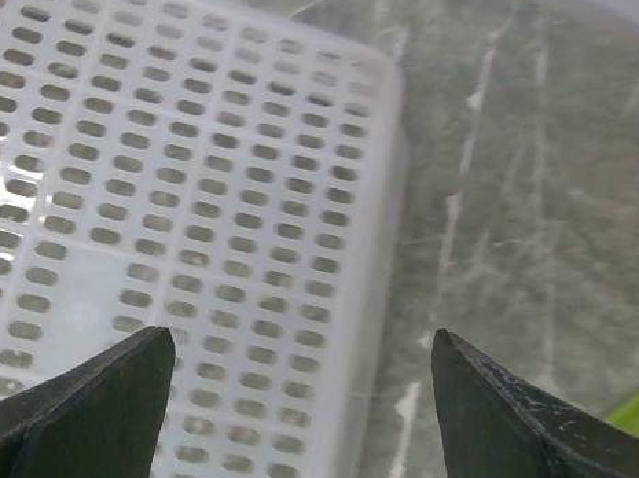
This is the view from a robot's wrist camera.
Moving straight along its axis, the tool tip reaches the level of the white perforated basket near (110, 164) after nine centimetres.
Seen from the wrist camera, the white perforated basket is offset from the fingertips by seven centimetres to the left.
